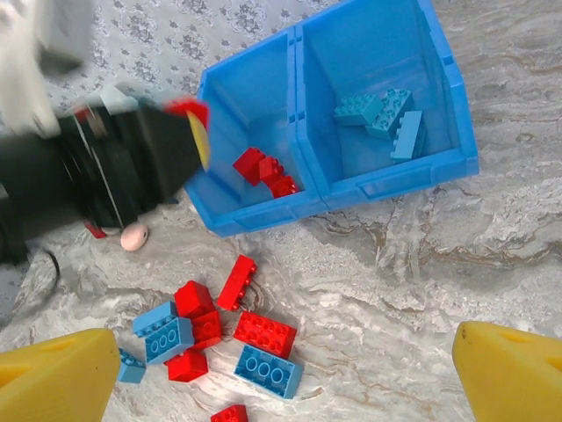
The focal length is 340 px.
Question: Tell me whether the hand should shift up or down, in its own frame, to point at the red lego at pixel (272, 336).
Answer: Down

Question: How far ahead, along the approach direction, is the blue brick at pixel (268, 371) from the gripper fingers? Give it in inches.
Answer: 6.6 inches

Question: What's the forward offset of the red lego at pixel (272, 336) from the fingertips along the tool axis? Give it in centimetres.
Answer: 19.8 centimetres

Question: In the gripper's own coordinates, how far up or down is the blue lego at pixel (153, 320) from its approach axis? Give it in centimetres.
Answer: Down: 23.5 centimetres

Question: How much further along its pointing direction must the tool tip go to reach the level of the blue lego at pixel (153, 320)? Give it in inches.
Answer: 10.3 inches

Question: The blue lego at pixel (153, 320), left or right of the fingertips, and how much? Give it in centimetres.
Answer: Left: 16.2 centimetres

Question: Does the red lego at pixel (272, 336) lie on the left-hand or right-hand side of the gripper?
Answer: Left

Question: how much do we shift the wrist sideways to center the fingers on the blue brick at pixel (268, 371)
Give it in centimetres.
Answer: Left: 1.4 centimetres

